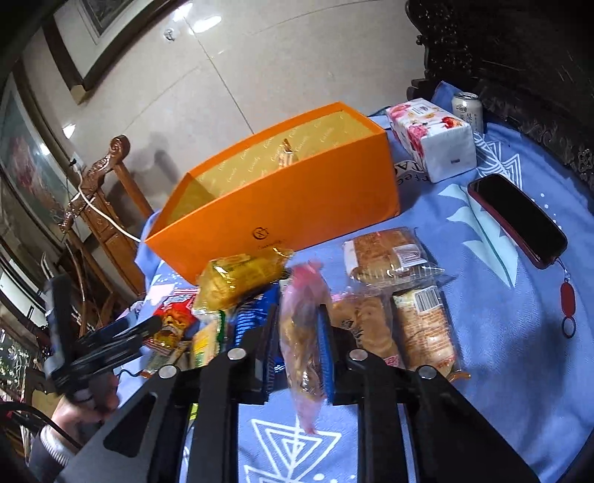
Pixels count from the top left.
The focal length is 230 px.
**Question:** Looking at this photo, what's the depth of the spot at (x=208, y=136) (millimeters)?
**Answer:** ~519 mm.

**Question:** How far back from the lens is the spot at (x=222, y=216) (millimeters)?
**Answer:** ~251 mm.

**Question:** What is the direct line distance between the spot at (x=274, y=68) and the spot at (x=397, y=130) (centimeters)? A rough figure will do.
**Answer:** ~31 cm.

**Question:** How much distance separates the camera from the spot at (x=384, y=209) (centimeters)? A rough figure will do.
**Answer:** ~26 cm.

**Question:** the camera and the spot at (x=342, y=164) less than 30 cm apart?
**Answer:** Yes.

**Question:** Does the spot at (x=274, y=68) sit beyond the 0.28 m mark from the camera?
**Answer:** Yes.

